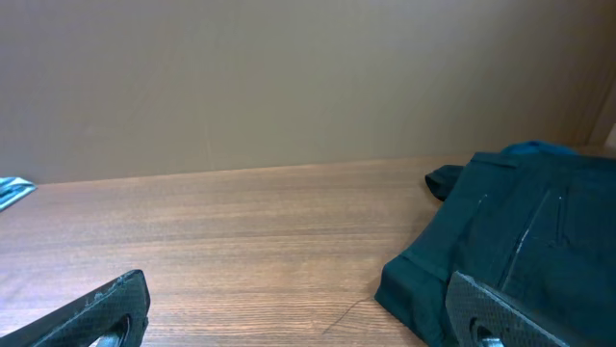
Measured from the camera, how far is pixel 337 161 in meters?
0.633

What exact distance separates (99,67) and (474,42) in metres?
0.652

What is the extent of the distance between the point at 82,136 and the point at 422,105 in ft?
2.180

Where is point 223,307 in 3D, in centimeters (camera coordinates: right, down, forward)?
(-8.5, 14.1, 32.6)

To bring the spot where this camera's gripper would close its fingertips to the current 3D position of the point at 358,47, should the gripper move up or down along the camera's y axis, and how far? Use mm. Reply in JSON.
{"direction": "up", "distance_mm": 247}

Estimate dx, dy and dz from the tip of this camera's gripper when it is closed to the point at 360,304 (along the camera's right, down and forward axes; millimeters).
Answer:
(56, 98, 220)

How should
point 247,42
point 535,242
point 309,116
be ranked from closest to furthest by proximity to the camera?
point 535,242 → point 247,42 → point 309,116

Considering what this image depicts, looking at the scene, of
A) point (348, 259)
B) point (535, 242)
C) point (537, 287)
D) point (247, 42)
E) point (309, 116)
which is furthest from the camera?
point (309, 116)

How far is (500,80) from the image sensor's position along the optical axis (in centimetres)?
54.9

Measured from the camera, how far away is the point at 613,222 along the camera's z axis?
245mm

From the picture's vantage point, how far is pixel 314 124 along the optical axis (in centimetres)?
59.7

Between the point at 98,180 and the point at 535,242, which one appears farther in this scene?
the point at 98,180

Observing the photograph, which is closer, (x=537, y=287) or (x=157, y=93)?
(x=537, y=287)

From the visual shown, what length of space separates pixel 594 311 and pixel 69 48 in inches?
29.57

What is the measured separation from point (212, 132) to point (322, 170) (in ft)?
0.746

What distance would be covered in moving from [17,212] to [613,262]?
0.826 m

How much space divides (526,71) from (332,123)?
1.144 feet

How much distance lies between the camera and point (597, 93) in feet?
1.817

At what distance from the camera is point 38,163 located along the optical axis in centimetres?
65.2

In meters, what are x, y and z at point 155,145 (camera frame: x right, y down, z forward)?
(-0.300, -0.056, 0.624)

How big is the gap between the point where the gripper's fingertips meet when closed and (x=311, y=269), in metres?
0.282

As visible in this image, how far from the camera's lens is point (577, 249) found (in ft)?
0.795

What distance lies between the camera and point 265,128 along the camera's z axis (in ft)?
1.977

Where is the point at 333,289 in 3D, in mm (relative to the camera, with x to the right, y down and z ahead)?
(31, 125, 335)

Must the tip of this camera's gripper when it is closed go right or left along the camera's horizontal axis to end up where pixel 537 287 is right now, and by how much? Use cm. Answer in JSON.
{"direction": "right", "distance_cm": 17.9}

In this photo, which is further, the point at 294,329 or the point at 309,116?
the point at 309,116

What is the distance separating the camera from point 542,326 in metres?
0.062
